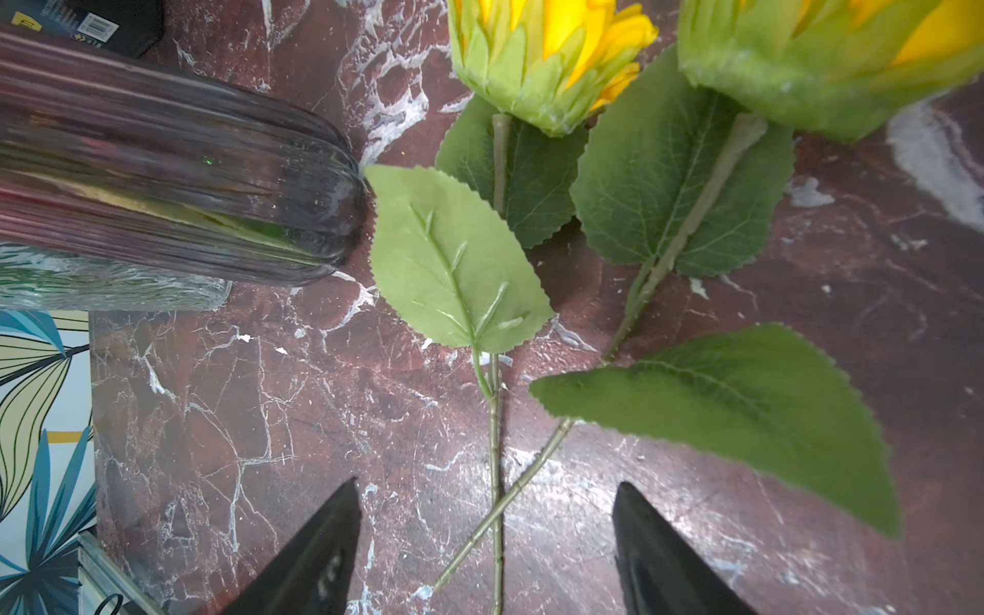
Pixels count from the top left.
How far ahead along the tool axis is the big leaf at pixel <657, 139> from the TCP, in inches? 2.8 inches
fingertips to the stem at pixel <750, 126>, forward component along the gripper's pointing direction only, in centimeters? 5.8 centimeters
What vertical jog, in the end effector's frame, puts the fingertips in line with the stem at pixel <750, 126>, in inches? Up by 3.4 inches
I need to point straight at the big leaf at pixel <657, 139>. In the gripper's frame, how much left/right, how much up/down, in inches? Right by 2.4 inches; up by 3.2 inches
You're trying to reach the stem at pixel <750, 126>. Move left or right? Right
